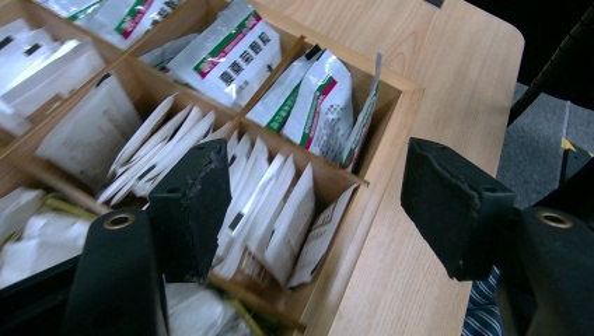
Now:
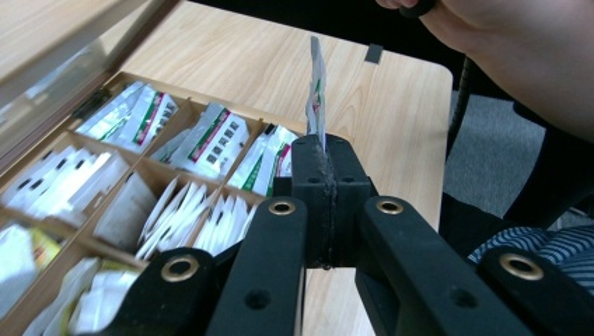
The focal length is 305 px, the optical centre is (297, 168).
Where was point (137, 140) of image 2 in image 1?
[123, 30]
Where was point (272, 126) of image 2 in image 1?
[317, 50]
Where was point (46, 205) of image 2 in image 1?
out of view
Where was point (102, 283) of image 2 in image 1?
[40, 231]
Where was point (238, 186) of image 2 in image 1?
[261, 124]
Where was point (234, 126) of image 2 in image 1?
[264, 39]
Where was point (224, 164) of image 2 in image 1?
[243, 90]
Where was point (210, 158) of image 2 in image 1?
[225, 77]
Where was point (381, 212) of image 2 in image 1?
on the gripper
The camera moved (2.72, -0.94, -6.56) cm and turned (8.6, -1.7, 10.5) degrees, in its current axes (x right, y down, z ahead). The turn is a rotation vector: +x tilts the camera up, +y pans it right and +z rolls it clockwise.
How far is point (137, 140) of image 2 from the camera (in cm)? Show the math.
Match in image 1: (123, 30)
Lens distortion: small
With the camera's turn undone = (123, 30) rotated by (-8.6, 1.7, -10.5) degrees = (126, 114)
Shift in y = 114 − 140 = -26 px
Pixels from centre = 114 − 168 = -54 px
Depth = (focal length × move down − pixels from centre × move ahead) / shift = (305 × (-0.94) − (-54) × (-6.56)) / (-26) = (-286.7 − 354.24) / (-26) = -640.94 / (-26) = 24.7 cm
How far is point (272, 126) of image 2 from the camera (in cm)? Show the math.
Match in image 1: (317, 50)
Lens distortion: small
With the camera's turn undone = (317, 50) rotated by (-8.6, 1.7, -10.5) degrees = (308, 97)
Shift in x = 308 − 272 = 36 px
Pixels from centre = 308 − 297 = 11 px
Depth = (focal length × move right − pixels from centre × move ahead) / shift = (305 × 2.72 − 11 × (-6.56)) / 36 = (829.6 − (-72.16)) / 36 = 901.76 / 36 = 25.0 cm
